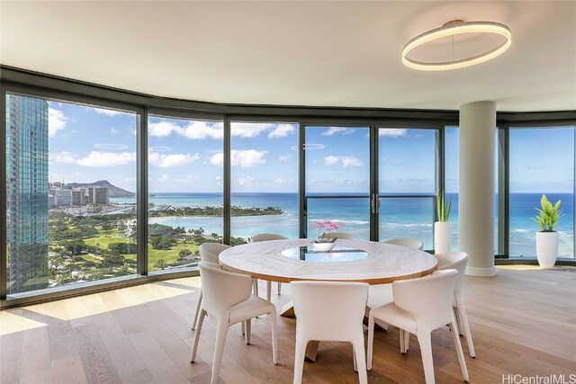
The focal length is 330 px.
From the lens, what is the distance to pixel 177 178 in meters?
5.05

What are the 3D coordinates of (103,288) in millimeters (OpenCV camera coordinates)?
(-2378, 1238, 4289)

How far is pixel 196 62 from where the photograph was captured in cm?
337

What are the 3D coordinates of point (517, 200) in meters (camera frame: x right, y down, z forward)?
(4.15, 0.15, 6.04)

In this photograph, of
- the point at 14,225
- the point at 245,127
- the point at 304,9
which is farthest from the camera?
the point at 245,127

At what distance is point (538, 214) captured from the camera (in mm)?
6141

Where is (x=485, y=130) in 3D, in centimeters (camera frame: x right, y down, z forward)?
(297, -92, 502)

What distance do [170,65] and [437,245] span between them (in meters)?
4.73

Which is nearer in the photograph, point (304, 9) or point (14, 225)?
point (304, 9)

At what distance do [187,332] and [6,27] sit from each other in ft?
9.65

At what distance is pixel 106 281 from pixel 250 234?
2111 mm

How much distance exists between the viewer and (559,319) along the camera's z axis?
3.31 meters

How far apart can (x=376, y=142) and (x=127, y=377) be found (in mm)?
4755

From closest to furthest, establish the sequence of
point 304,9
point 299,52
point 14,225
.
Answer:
point 304,9
point 299,52
point 14,225

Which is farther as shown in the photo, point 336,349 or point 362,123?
point 362,123

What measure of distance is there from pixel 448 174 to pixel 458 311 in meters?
3.88

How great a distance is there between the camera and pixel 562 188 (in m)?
6.00

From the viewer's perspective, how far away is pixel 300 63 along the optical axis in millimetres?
3400

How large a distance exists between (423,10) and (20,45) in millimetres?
3414

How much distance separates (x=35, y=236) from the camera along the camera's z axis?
3.90 m

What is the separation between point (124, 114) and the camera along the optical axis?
4613 mm

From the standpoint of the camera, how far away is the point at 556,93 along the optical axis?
15.1 feet
